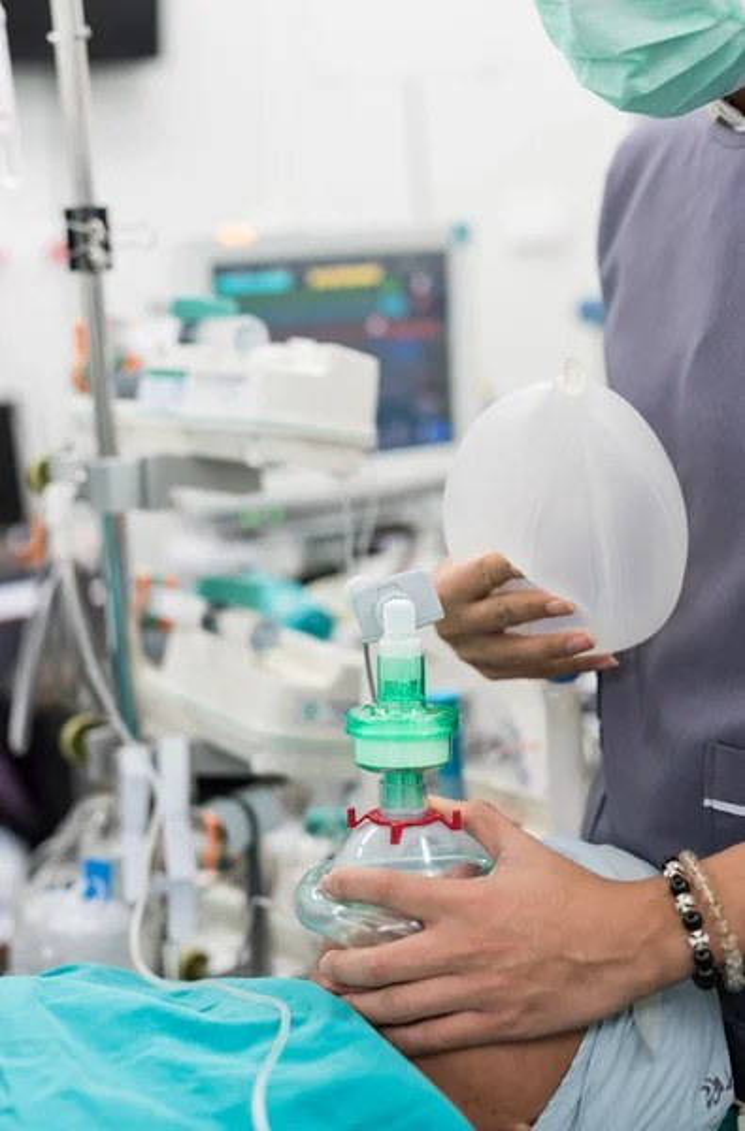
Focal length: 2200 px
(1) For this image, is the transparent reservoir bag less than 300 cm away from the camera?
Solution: Yes.
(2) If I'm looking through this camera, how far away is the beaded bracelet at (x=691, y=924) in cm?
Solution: 103.4 cm.
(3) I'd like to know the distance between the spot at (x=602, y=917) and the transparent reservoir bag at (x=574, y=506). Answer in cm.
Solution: 25.3 cm.
